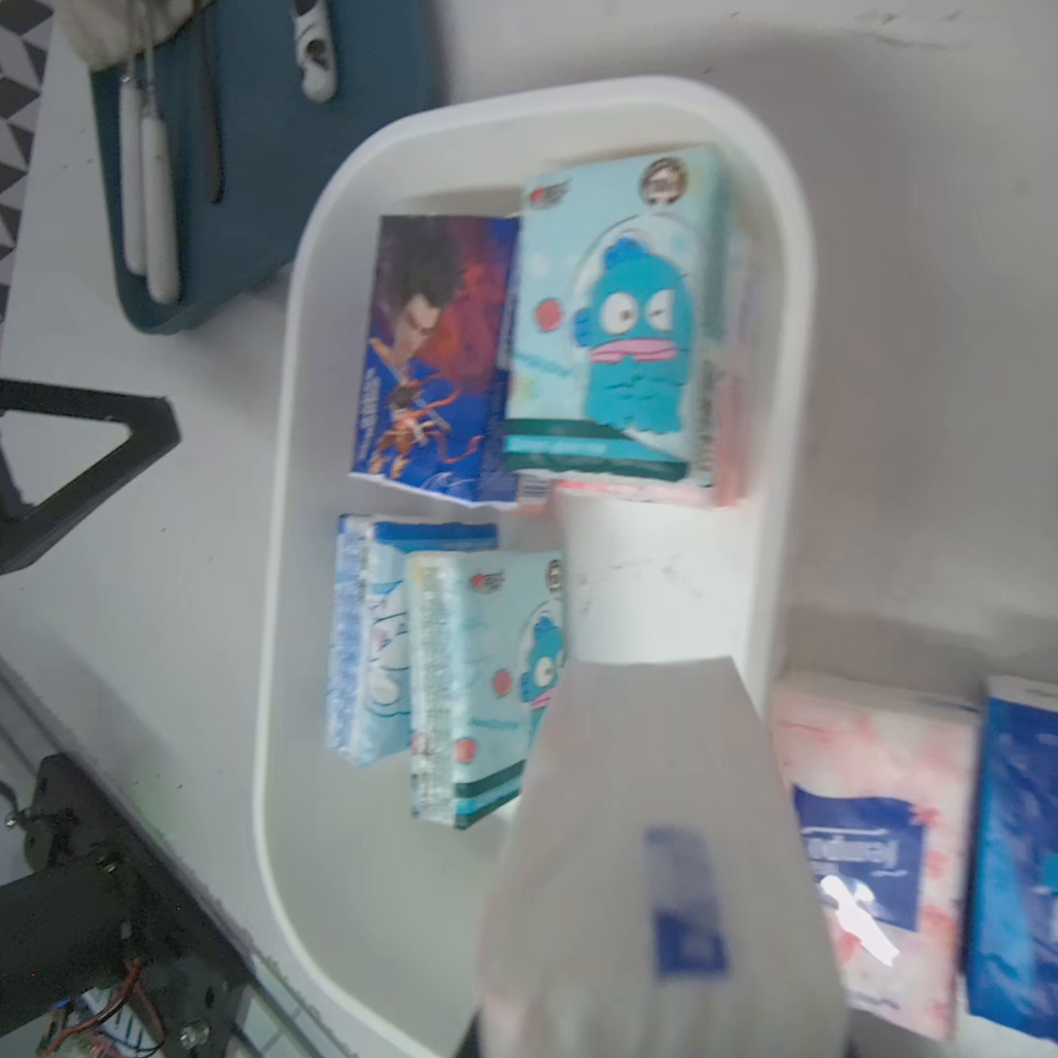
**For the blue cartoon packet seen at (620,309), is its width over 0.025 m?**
yes

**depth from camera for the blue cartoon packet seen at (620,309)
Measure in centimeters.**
15.5

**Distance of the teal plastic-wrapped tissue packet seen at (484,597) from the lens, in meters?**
0.191

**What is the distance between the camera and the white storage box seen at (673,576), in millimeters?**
210

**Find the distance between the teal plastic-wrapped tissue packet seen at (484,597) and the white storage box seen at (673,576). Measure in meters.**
0.061

